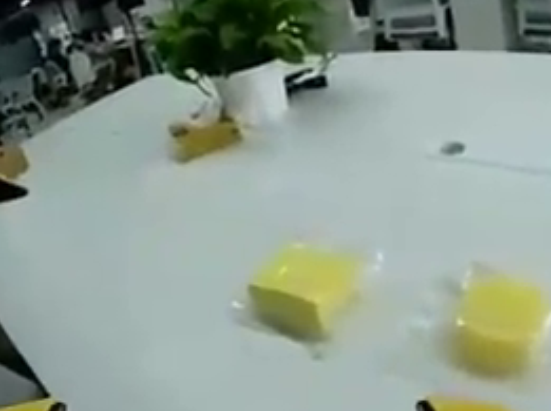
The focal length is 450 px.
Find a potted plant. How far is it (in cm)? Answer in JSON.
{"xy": [233, 34], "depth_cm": 76.2}
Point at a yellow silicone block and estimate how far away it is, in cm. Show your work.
Pixel: (305, 287)
Edge pixels: (251, 280), (352, 303)
Apparent span = sqrt((352 - 251)^2 + (303 - 280)^2) = 104 px
Physical span: about 9.9 cm
Distance = focal length * physical span / apparent span = 450 * 9.9 / 104 = 42.8 cm
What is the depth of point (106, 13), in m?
5.434
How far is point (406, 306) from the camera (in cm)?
39.3
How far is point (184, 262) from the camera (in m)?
0.577
